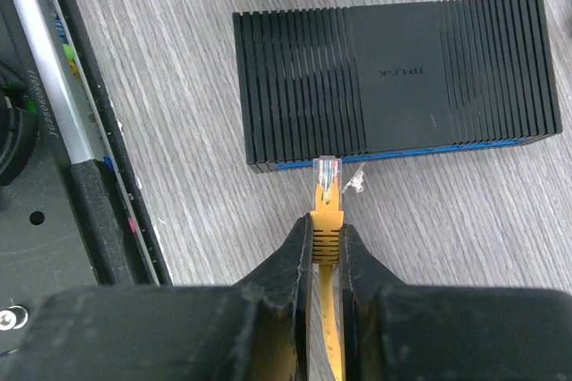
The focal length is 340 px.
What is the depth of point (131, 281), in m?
0.158
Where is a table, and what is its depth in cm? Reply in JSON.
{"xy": [473, 238], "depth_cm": 17.3}
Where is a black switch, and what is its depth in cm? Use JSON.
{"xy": [393, 79], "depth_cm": 14.7}
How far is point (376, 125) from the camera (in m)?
0.145
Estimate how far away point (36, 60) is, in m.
0.163
